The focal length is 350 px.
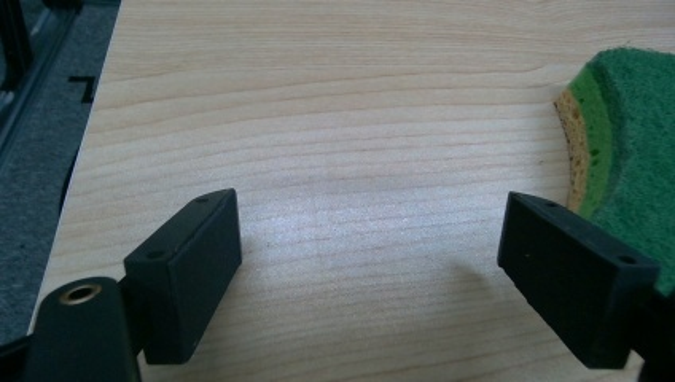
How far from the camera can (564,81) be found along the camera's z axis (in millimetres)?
155

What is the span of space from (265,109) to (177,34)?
5.7 cm

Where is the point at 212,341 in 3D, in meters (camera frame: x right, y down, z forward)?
(-0.035, 0.041, 0.095)

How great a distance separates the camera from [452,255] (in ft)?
0.368

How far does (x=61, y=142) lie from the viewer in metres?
1.154

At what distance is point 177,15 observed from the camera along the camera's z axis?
0.155m

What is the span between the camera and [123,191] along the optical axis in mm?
113

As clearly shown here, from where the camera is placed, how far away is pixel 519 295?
0.353 feet

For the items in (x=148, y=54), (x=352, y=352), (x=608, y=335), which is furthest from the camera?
(x=148, y=54)

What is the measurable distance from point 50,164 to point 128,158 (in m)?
1.317

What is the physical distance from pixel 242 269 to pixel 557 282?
82 millimetres

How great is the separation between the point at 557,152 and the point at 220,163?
5.09 inches

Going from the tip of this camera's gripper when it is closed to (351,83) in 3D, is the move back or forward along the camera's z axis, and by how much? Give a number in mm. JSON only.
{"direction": "forward", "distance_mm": 30}

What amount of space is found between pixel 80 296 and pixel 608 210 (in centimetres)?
12.3

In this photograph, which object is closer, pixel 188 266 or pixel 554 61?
pixel 188 266

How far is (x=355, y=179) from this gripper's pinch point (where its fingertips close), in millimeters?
15

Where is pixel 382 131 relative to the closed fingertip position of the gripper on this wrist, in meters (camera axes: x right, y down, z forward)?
(0.008, -0.031, 0.020)

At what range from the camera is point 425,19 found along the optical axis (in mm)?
168

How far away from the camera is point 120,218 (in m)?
0.109

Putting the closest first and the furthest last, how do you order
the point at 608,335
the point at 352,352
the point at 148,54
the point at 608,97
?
the point at 608,335 < the point at 352,352 < the point at 608,97 < the point at 148,54

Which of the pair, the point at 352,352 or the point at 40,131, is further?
the point at 40,131

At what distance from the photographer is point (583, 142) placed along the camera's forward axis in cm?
12.8

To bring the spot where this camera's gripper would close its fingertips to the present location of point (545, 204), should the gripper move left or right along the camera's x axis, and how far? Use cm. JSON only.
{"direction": "right", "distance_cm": 4.0}

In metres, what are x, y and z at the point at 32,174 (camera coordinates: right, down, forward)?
(-0.972, -0.055, 1.091)

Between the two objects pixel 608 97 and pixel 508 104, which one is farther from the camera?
pixel 508 104

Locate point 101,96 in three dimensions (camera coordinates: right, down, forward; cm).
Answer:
(-9.0, -3.6, 13.1)

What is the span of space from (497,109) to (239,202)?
0.111m
